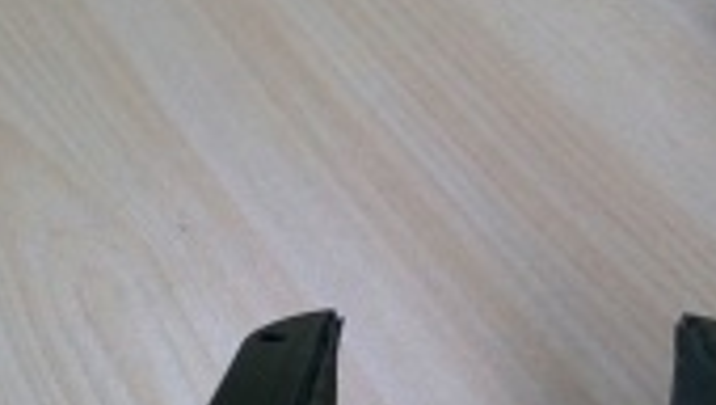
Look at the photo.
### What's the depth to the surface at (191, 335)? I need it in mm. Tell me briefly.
The depth is 178 mm.

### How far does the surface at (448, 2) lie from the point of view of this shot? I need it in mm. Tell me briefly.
Roughly 178 mm from the viewpoint.

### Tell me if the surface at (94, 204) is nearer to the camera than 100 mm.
no

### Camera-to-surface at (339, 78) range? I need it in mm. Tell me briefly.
The depth is 183 mm.

